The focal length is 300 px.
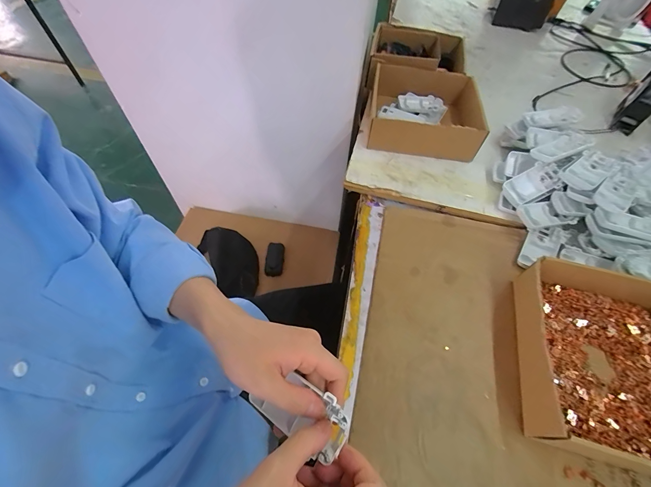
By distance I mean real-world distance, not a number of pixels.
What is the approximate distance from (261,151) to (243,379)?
1.977ft

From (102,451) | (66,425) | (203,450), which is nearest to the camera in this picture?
(66,425)

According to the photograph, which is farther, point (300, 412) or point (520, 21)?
point (520, 21)

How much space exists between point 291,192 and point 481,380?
24.30 inches

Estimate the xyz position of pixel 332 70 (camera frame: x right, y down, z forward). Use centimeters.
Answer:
(1.3, -32.2, 55.7)

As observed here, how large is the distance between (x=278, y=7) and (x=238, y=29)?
0.098 meters

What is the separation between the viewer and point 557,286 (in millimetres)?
418

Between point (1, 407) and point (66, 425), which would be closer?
point (1, 407)

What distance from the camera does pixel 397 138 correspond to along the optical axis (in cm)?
57.5

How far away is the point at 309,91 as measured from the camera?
0.607m

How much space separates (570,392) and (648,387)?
10.6 cm

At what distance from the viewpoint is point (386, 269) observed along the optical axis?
46.7 centimetres

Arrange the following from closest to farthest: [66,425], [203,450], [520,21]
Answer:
[66,425]
[203,450]
[520,21]

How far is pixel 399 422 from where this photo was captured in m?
0.350

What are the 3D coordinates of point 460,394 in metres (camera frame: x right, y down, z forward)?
(0.165, 0.185, 0.365)

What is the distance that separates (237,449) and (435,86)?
739 millimetres

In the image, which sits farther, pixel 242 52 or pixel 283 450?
pixel 242 52

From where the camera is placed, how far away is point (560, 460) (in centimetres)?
32.8

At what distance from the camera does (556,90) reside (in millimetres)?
712

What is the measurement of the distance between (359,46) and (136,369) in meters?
0.581

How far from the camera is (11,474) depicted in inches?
8.52

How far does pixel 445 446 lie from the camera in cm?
33.6

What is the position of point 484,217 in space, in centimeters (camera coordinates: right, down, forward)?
(27.1, -4.5, 51.1)
